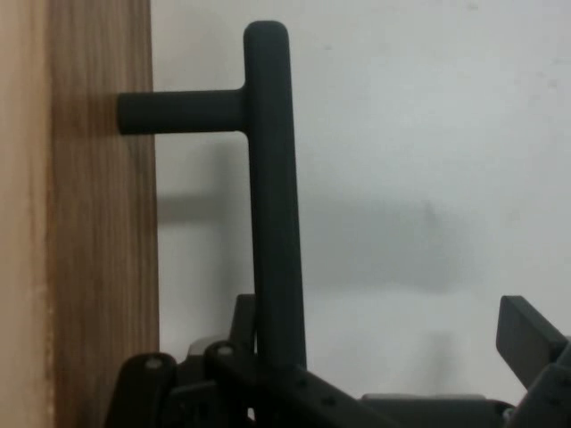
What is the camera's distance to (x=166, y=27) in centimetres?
25.1

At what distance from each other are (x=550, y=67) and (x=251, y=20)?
5.39 inches

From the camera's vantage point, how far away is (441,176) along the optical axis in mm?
243

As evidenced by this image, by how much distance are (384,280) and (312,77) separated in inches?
3.86

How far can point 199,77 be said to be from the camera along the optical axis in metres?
0.25

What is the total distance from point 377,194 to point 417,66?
0.06 metres

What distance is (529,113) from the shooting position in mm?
244

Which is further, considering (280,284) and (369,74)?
(369,74)

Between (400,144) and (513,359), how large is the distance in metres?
0.11

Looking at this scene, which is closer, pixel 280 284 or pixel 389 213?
pixel 280 284

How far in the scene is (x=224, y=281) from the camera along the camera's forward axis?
240 millimetres

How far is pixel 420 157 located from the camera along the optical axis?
0.24m

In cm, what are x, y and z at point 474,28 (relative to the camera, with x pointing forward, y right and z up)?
(24.7, 8.5, 8.4)

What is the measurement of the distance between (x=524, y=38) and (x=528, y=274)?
0.11 meters

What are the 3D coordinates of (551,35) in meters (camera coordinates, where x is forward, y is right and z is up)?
(0.246, 0.120, 0.081)

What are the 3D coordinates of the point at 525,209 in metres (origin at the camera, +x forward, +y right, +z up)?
(0.240, 0.106, 0.002)

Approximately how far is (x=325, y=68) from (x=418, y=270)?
10.1cm

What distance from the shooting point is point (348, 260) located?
241 mm

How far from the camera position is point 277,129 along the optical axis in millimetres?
142

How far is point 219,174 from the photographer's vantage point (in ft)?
0.80
